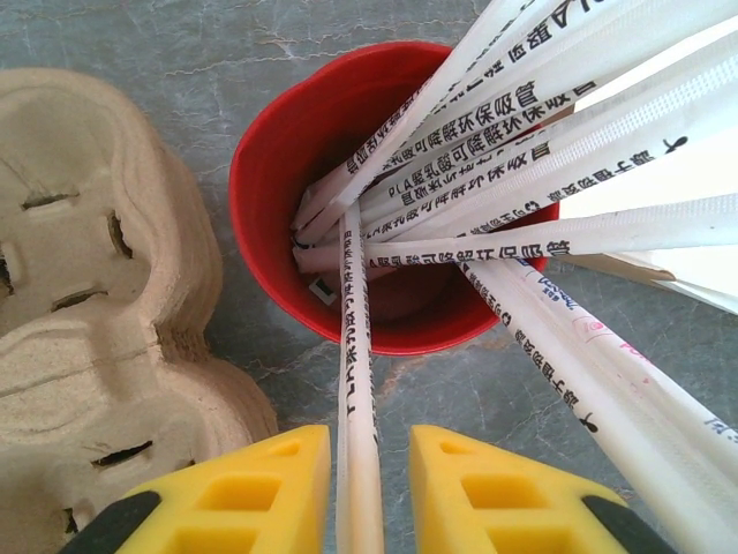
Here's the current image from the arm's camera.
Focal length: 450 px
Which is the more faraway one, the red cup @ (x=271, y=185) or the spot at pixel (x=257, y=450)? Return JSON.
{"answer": "red cup @ (x=271, y=185)"}

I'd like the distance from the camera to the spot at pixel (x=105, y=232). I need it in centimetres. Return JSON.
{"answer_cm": 18.5}

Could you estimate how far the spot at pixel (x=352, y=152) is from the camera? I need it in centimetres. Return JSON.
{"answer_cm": 20.6}

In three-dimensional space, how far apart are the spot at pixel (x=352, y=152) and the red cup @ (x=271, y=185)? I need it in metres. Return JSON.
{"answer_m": 0.053}

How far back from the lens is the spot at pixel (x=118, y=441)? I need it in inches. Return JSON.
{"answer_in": 6.4}

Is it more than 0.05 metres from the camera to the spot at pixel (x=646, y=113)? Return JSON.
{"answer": true}

